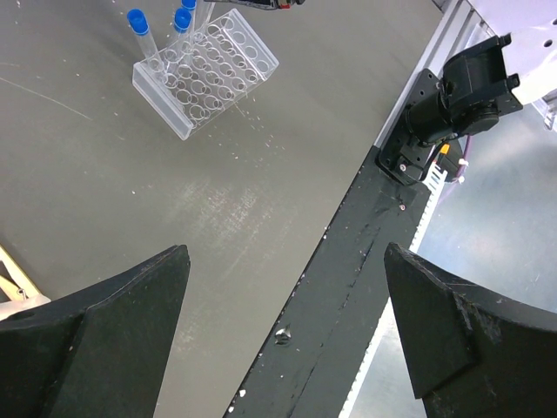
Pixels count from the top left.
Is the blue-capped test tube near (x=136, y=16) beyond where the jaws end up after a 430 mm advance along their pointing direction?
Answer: No.
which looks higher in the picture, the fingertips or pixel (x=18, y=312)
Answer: In the picture, the fingertips appear higher than pixel (x=18, y=312).
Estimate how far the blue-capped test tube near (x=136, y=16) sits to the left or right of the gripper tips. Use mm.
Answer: 116 mm to the left to line up with the blue-capped test tube near (x=136, y=16).
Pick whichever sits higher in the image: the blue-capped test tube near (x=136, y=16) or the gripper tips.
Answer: In the image, the blue-capped test tube near (x=136, y=16) appears higher than the gripper tips.
